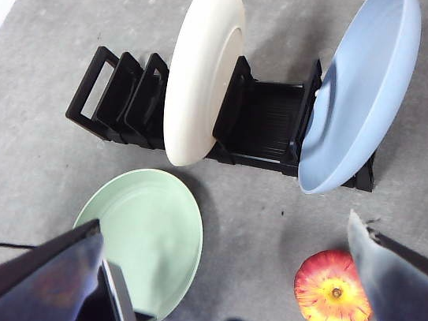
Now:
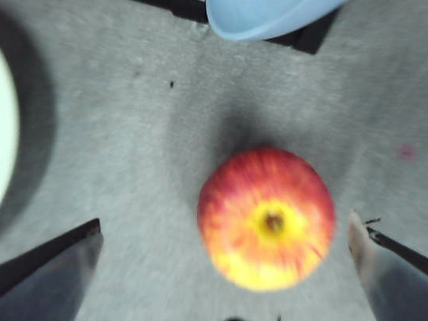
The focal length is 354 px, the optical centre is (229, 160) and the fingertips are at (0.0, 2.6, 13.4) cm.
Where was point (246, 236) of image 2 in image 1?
[318, 297]
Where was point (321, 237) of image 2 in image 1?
[363, 300]
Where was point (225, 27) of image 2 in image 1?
[305, 186]
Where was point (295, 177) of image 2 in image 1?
[346, 265]
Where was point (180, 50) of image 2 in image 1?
[287, 193]
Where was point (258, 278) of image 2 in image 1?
out of view
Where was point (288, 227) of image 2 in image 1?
[344, 294]
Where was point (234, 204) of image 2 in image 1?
[311, 279]
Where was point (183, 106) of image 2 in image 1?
[289, 225]
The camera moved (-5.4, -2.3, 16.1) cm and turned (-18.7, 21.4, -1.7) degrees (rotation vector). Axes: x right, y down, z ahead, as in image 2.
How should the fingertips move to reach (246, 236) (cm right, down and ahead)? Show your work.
Same point in image 1: (318, 297)
Lens distortion: small
Corrected for the turn = (318, 297) rotated by (18.7, -21.4, 1.7) degrees = (179, 173)
Shift in x = 179 - 246 = -67 px
Pixels from centre = 179 - 229 = -50 px
Depth = (focal length · move right - pixels from centre · move ahead) / shift = (354 · (-5.4) - (-50) · 16.1) / (-67) = (-1911.6 - (-805)) / (-67) = -1106.6 / (-67) = 16.5 cm
Right of the camera = (x - centre x) · depth / focal length = (246 - 229) · 16.5 / 354 = 0.8 cm
Down from the camera = (y - centre y) · depth / focal length = (236 - 160) · 16.5 / 354 = 3.5 cm
Offset = (right, down, depth) - fingertips = (0.8, 3.5, 16.5) - (0.0, 2.6, 13.4) = (0.8, 0.9, 3.1) cm
Between the fingers? no
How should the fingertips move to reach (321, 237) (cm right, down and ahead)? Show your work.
Same point in image 1: (363, 300)
Lens distortion: small
Corrected for the turn = (363, 300) rotated by (18.7, -21.4, 1.7) degrees = (218, 174)
Shift in x = 218 - 321 = -103 px
Pixels from centre = 218 - 229 = -11 px
Depth = (focal length · move right - pixels from centre · move ahead) / shift = (354 · (-5.4) - (-11) · 16.1) / (-103) = (-1911.6 - (-177.1)) / (-103) = -1734.5 / (-103) = 16.8 cm
Right of the camera = (x - centre x) · depth / focal length = (321 - 229) · 16.8 / 354 = 4.4 cm
Down from the camera = (y - centre y) · depth / focal length = (237 - 160) · 16.8 / 354 = 3.7 cm
Offset = (right, down, depth) - fingertips = (4.4, 3.7, 16.8) - (0.0, 2.6, 13.4) = (4.4, 1.1, 3.4) cm
Between the fingers? no
